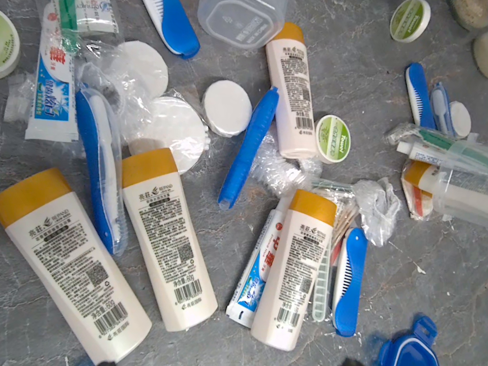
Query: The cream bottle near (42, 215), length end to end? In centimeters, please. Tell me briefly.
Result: Roughly 11.8 cm.
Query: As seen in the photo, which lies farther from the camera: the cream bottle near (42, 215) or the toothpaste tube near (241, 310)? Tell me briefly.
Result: Looks like the toothpaste tube.
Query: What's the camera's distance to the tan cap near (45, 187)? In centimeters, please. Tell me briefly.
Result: About 19.6 cm.
